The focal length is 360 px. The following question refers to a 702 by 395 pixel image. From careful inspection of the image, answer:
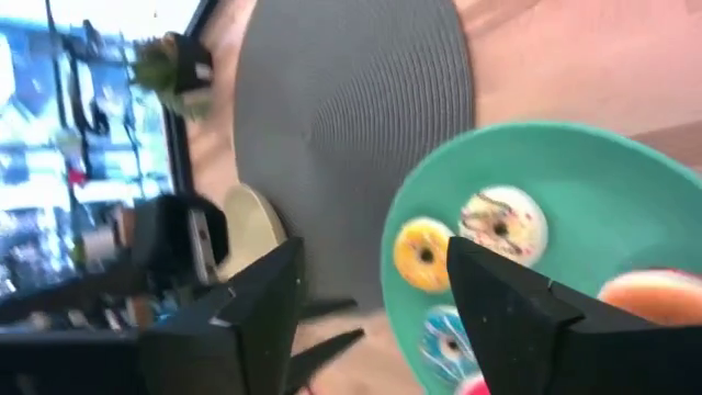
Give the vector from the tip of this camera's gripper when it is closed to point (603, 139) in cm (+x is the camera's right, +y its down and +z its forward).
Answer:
(9.7, -4.2, 3.9)

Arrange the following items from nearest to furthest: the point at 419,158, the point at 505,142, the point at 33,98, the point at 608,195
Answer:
the point at 608,195
the point at 505,142
the point at 419,158
the point at 33,98

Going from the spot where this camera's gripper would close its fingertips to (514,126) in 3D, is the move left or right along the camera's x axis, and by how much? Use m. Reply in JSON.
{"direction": "right", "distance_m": 0.071}

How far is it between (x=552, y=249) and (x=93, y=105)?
14.728ft

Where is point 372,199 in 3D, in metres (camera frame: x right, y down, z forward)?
(0.019, 0.003, 0.299)

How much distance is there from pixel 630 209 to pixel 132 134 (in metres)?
4.42

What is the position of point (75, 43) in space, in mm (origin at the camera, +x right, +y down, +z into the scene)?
(-2778, -1539, 3566)

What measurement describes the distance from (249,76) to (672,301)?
1.468 ft

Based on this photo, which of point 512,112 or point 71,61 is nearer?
point 512,112

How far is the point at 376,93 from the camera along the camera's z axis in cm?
28.4

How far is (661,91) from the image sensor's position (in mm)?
152

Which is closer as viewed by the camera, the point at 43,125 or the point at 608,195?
the point at 608,195

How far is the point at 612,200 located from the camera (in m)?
0.16

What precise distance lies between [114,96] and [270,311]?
4531mm

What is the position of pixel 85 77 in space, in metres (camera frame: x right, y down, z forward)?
(-2.697, -1.203, 3.593)

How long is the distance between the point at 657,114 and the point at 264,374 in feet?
0.61

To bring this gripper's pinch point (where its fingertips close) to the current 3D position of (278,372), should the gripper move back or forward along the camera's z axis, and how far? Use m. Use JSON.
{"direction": "back", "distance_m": 0.033}

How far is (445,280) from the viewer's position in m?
0.22

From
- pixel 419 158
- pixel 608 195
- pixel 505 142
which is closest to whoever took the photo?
pixel 608 195

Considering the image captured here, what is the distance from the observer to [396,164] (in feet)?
0.90

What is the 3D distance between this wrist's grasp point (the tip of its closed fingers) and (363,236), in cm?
20.4

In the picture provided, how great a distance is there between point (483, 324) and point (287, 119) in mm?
341

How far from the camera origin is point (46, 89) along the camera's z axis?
11.308ft

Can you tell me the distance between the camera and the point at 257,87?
0.44 m

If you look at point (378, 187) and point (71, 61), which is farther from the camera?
point (71, 61)

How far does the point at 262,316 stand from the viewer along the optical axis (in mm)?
65

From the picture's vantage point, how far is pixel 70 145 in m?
3.49
